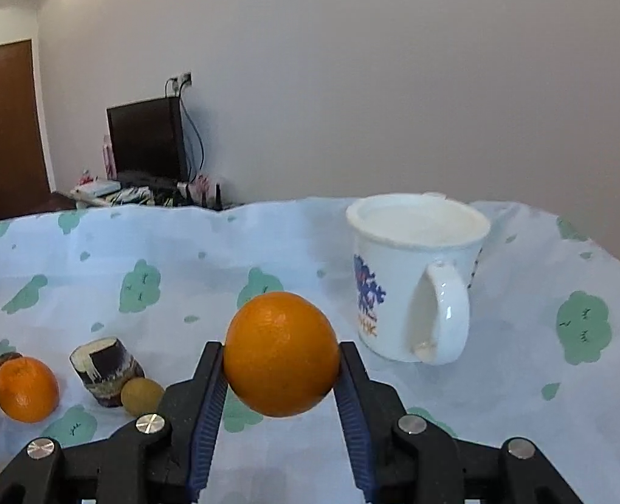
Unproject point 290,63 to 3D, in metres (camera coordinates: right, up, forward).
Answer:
(-0.064, 0.722, 1.303)

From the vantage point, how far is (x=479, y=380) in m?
0.222

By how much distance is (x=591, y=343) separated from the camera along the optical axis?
0.653ft

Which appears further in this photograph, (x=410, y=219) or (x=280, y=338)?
(x=410, y=219)

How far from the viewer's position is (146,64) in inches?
71.72

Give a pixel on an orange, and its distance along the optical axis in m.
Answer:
(279,353), 0.099 m

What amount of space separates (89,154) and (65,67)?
37.00 inches

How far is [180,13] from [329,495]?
2026 millimetres

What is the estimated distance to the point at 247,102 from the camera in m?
1.495

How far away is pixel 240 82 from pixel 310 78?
14.60 inches

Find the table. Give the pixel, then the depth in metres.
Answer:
[576,416], 0.171 metres

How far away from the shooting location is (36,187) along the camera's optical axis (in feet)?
11.310

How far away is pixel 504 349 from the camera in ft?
0.778

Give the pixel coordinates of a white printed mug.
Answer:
(412, 282)

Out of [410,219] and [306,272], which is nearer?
[410,219]

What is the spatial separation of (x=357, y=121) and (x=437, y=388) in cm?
115.0

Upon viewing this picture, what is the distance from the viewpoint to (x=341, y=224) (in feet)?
1.178

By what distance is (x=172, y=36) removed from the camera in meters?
1.624

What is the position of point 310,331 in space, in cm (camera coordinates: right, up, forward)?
(0.0, -2.2, 10.3)

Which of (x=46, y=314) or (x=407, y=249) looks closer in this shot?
(x=407, y=249)
